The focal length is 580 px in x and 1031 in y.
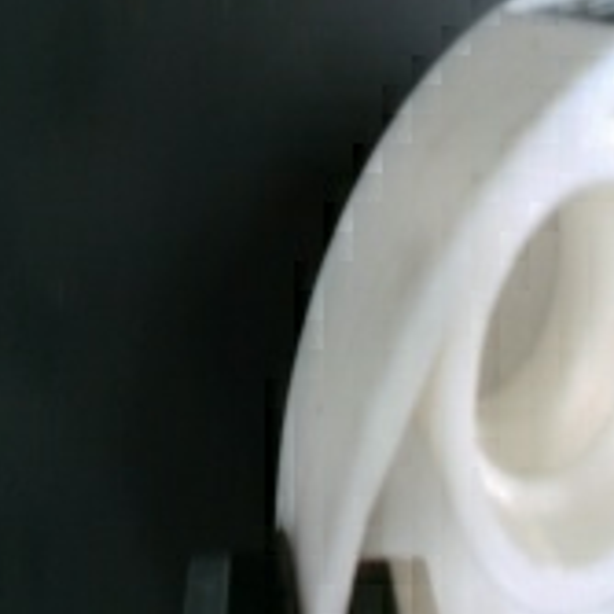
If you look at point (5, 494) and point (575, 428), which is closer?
point (5, 494)

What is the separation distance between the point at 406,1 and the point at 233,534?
6.8 cm

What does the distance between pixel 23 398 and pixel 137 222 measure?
0.027 meters

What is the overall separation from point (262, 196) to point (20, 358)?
4.8 cm

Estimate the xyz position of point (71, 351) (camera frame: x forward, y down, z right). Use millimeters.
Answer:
(105, 5, -43)

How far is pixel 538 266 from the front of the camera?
5.31 inches

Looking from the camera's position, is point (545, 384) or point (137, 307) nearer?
point (137, 307)

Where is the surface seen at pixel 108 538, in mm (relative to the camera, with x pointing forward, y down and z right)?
(108, 24, -37)

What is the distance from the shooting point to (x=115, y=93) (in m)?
0.105

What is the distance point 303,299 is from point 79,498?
47 mm

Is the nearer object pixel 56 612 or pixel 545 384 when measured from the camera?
pixel 56 612

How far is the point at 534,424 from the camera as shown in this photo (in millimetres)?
135

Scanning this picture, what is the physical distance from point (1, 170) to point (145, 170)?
0.025 metres

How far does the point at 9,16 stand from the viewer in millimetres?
101

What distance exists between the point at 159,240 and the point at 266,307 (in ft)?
0.071

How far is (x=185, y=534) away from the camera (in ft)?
0.363

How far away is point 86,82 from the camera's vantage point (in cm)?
10.4

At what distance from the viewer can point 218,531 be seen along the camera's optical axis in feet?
0.368

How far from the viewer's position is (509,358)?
0.136m

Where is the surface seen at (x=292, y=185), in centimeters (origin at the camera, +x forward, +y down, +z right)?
(11.3, -1.3, -0.3)

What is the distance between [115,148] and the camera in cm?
10.5
